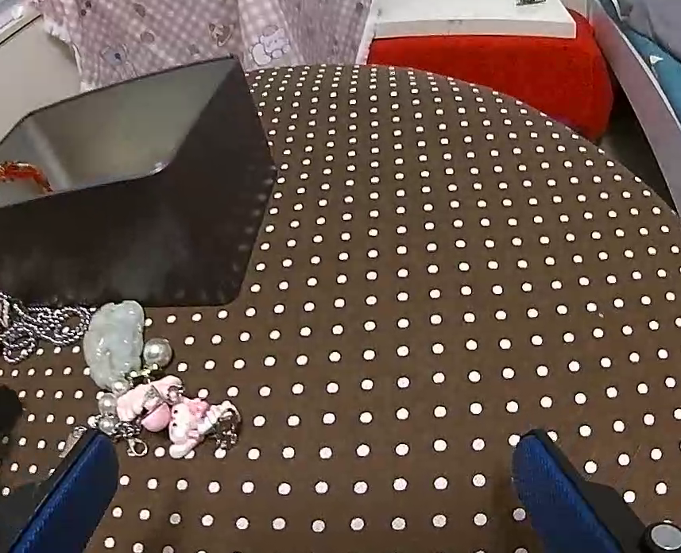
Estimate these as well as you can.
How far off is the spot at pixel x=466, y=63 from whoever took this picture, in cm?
118.9
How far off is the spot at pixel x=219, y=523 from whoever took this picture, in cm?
13.6
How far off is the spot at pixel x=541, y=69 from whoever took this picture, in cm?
114.4
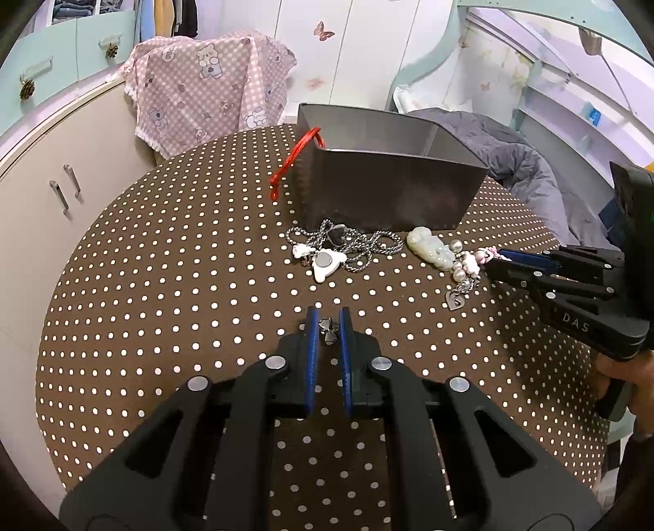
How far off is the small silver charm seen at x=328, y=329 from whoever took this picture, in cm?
13.4
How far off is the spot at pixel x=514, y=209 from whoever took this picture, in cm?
27.4
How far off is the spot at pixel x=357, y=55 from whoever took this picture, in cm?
117.4
